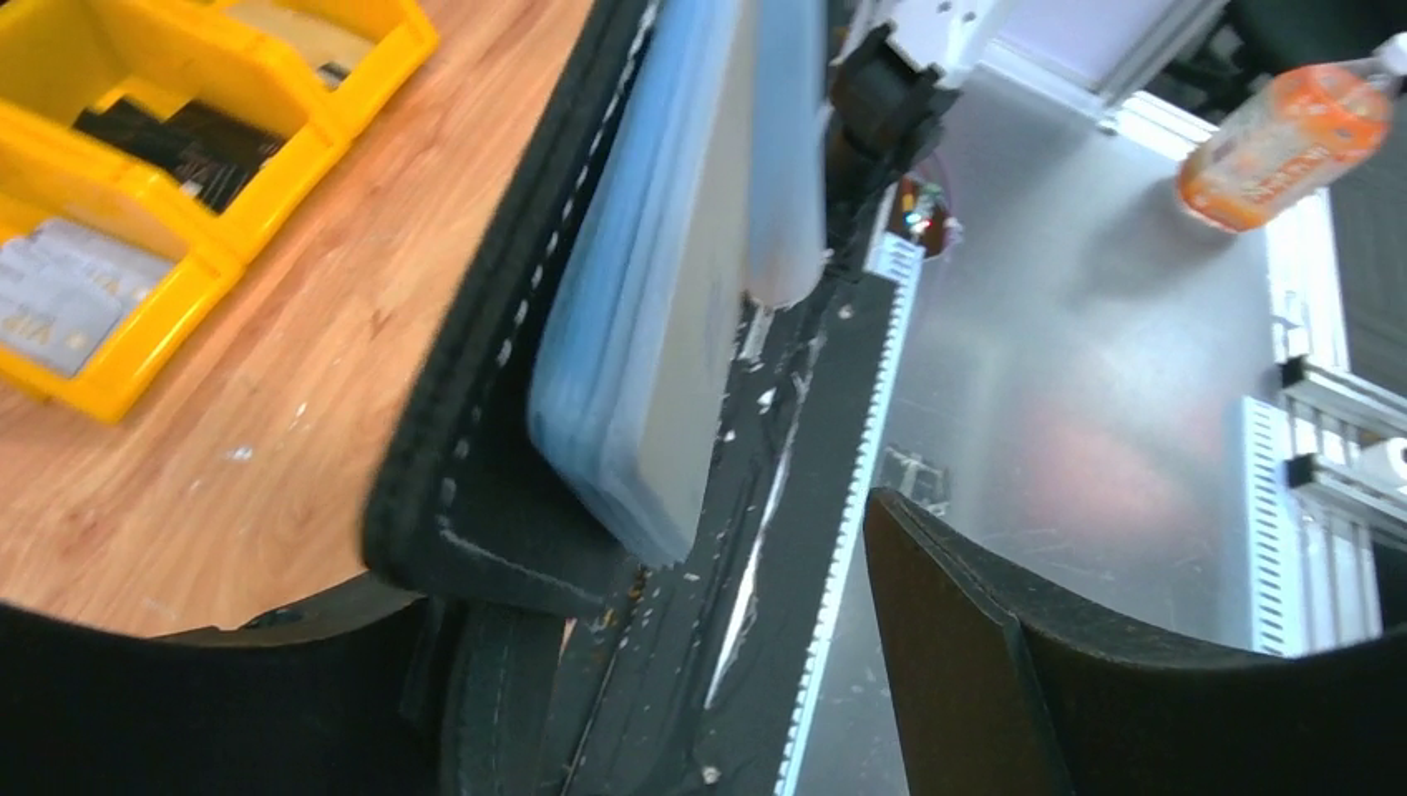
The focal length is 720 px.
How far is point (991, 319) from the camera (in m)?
0.62
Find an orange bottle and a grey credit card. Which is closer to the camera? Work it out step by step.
Orange bottle: pixel (1306, 128), depth: about 63.5 cm
Grey credit card: pixel (60, 315), depth: about 42.2 cm
Compare the depths: 42.2 < 63.5
Closer to the camera: grey credit card
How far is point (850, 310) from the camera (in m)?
0.58
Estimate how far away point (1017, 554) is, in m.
0.53
